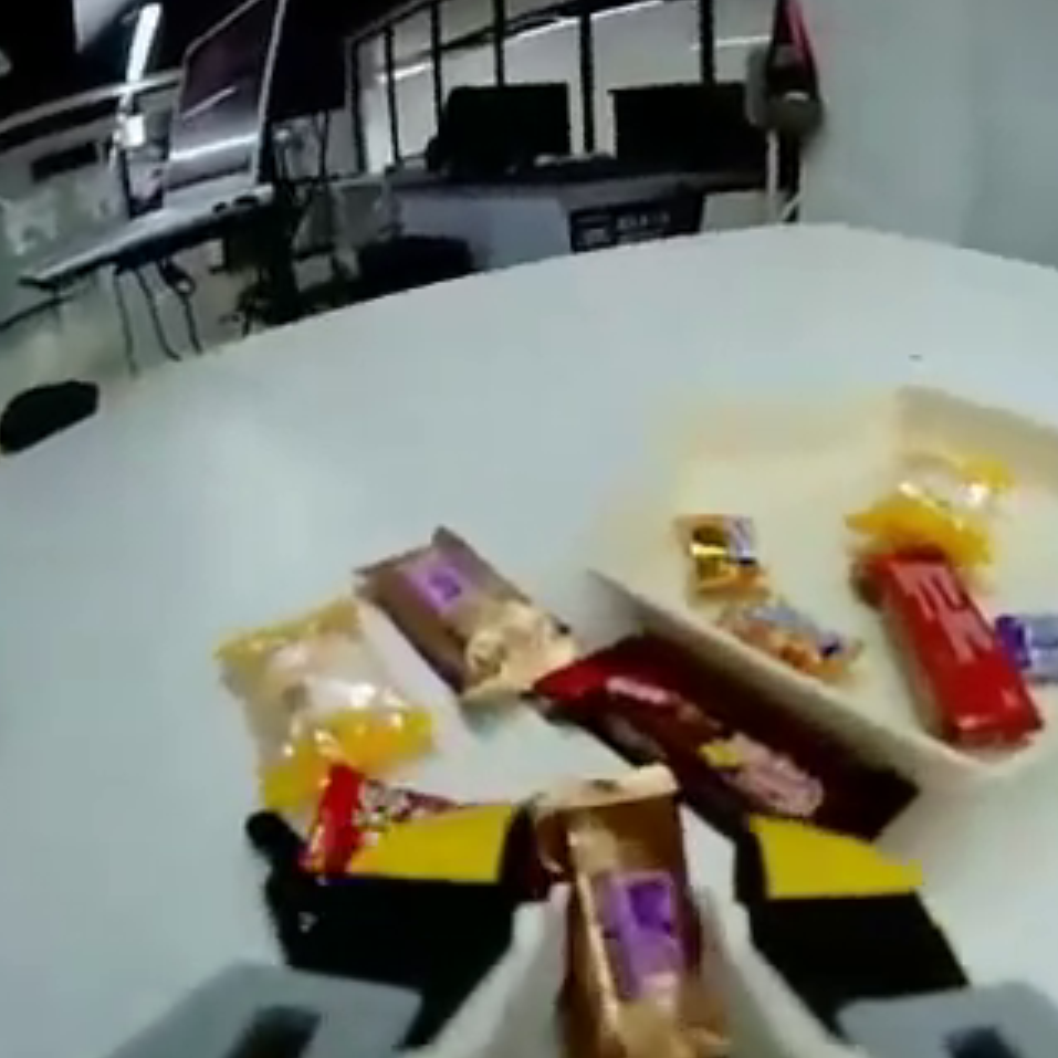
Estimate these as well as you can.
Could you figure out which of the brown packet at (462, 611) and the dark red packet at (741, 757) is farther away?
brown packet
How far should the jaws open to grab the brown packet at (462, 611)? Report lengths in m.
0.034
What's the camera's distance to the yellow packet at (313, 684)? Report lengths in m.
0.170
